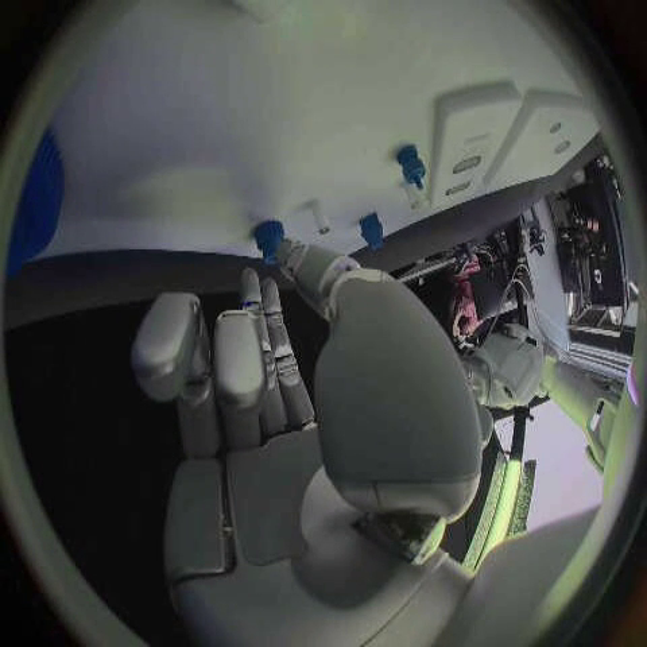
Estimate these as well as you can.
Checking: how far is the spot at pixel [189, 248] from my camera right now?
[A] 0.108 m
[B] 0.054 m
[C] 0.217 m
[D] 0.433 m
A
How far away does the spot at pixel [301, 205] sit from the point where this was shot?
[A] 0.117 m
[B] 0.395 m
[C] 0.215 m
A
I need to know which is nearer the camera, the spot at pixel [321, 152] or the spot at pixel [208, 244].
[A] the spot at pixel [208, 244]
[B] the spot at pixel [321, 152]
B
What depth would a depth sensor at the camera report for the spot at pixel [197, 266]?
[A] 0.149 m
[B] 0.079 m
A
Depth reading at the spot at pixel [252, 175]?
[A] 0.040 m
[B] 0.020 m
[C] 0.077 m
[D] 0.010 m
C
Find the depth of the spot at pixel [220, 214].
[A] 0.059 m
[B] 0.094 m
B
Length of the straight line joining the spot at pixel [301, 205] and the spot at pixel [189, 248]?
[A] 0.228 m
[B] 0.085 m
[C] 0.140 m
B
